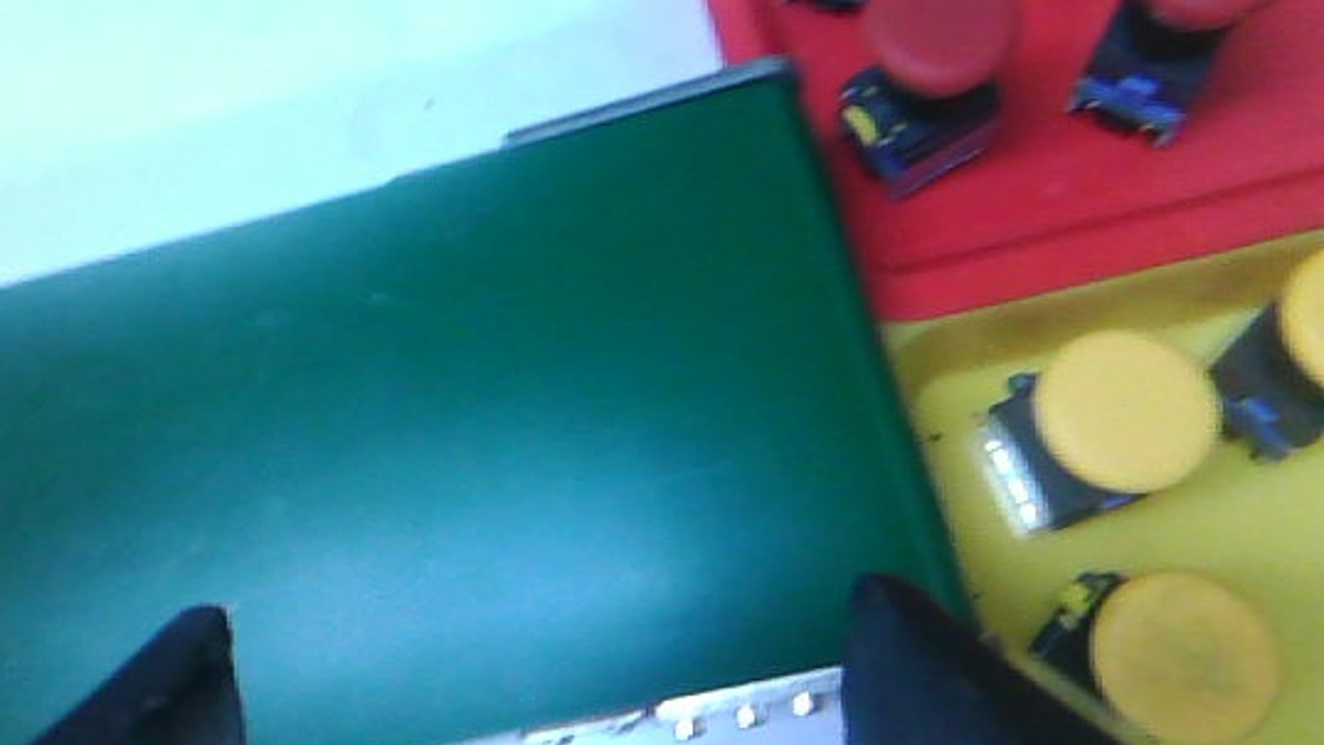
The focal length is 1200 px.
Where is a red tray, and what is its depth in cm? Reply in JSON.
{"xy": [1068, 201], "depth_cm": 35.8}
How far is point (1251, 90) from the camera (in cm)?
35.8
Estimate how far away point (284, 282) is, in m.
0.321
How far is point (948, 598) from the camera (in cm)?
27.4
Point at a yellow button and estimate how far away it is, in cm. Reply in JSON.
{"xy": [1123, 403], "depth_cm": 26.9}
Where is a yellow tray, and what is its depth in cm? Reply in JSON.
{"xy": [1243, 521], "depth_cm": 32.7}
